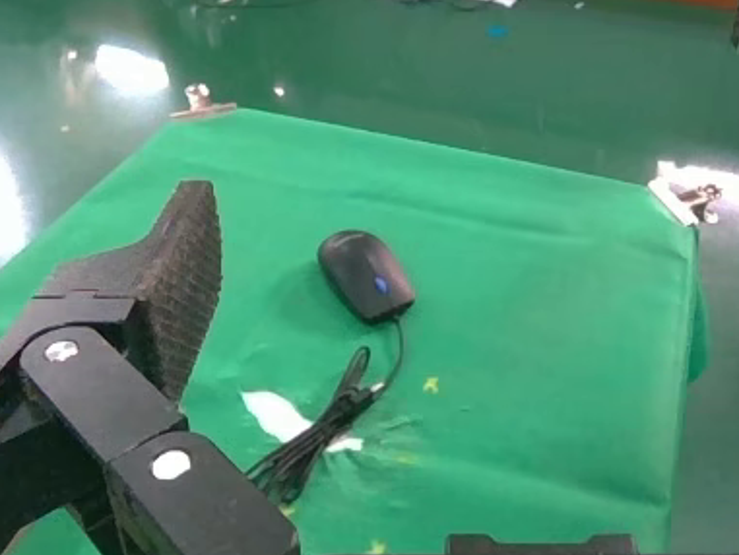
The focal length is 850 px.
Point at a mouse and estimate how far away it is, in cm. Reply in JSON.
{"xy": [365, 270], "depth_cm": 72.6}
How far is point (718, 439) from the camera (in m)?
1.609
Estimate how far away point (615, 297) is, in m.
0.748
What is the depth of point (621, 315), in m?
0.730
